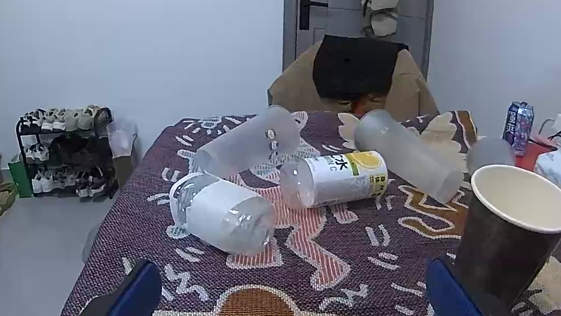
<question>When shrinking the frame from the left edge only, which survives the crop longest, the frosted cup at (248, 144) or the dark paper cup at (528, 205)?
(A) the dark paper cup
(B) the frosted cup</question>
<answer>(A) the dark paper cup</answer>
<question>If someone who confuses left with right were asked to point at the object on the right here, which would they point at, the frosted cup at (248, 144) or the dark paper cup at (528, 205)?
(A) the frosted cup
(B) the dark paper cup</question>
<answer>(A) the frosted cup</answer>
